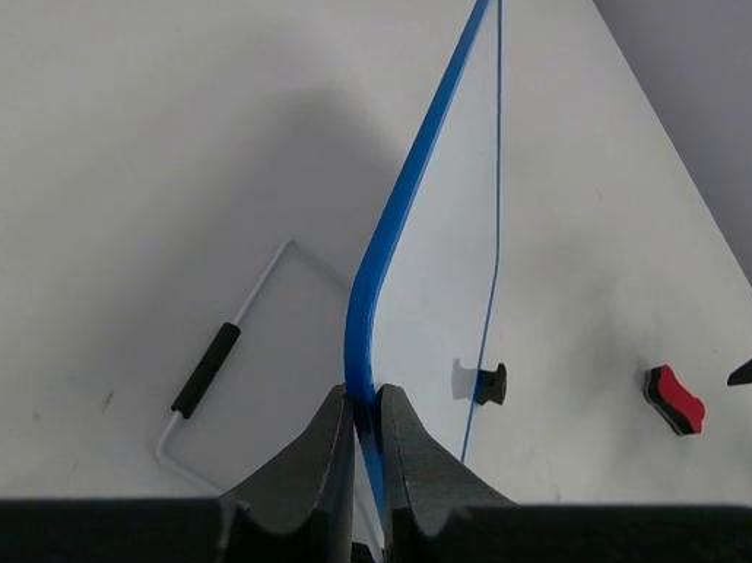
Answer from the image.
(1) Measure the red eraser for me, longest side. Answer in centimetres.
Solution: 7.7cm
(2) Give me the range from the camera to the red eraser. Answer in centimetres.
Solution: 53.5cm
